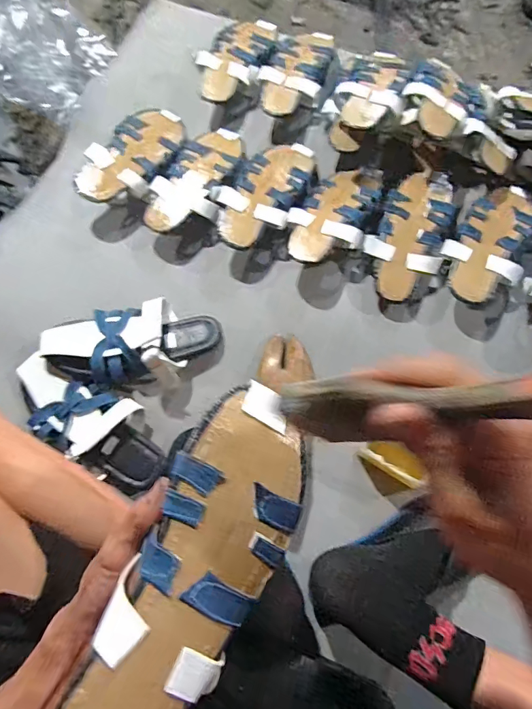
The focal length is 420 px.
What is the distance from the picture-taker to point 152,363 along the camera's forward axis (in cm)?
56.5

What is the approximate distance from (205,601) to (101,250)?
1.848ft

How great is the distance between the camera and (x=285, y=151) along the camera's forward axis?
704mm

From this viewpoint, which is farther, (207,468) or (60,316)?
(60,316)

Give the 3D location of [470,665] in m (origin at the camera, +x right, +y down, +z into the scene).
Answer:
(0.200, 0.304, 0.412)

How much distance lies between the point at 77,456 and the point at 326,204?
0.514 metres

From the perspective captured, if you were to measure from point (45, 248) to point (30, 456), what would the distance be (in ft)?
1.264

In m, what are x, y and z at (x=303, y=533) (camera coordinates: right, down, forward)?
(0.052, 0.245, 0.575)

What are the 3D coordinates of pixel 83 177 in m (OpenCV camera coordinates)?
(-0.280, -0.271, 0.645)

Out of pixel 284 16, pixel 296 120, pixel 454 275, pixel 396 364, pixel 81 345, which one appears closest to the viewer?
pixel 396 364

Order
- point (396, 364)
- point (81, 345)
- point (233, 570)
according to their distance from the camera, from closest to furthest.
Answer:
point (396, 364), point (233, 570), point (81, 345)

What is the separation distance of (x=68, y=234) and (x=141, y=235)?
0.373 ft

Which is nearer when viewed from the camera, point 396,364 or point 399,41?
point 396,364

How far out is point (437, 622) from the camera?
1.456ft

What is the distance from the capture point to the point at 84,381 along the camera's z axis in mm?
580

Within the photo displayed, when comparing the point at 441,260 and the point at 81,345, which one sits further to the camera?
the point at 441,260

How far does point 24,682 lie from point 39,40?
38.07 inches

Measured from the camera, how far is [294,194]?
0.674m

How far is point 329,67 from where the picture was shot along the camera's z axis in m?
0.735

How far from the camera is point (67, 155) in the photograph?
2.330ft

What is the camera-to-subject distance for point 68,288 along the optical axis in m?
0.657

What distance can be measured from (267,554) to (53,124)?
2.647ft

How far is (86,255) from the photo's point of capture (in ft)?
2.179
